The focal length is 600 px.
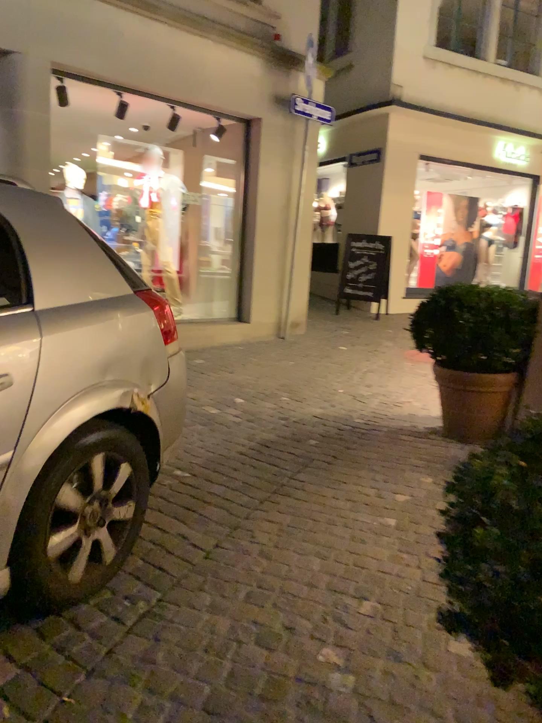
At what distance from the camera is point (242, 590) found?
2170 millimetres

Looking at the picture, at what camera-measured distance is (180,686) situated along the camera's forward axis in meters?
1.70

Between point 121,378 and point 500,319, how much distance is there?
8.03ft

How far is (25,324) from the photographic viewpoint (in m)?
1.75

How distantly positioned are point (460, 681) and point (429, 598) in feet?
1.27

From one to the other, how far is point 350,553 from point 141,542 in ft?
2.81

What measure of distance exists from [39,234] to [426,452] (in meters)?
2.60

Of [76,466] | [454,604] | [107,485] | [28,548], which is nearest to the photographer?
[454,604]

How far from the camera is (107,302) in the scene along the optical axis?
207cm

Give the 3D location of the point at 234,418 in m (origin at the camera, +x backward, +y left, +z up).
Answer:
(-4.20, 0.25, -0.45)

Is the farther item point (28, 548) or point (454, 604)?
point (28, 548)

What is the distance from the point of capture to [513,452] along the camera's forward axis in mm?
1082

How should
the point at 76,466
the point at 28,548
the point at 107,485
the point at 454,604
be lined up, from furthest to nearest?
the point at 107,485 → the point at 76,466 → the point at 28,548 → the point at 454,604

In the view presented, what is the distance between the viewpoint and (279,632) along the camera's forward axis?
76.7 inches

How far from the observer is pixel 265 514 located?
2.79m

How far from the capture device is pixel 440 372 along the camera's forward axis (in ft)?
12.4

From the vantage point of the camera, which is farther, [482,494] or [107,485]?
[107,485]

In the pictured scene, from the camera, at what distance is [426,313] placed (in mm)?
3771

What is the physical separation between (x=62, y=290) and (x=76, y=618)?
106cm

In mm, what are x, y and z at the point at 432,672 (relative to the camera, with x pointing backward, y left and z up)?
(-1799, -487, -957)

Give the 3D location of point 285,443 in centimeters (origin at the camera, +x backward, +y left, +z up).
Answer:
(-375, -10, -56)

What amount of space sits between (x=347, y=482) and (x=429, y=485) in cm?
43
